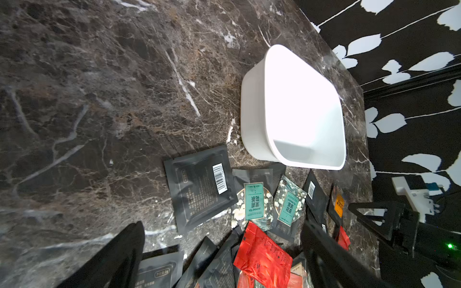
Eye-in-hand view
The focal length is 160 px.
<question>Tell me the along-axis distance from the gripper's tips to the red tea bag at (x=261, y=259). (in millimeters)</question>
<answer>approx. 63 mm</answer>
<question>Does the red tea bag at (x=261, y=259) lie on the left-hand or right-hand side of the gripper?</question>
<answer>right</answer>
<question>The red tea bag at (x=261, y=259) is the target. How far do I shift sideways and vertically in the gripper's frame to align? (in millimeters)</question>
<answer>right by 47 mm, down by 144 mm</answer>
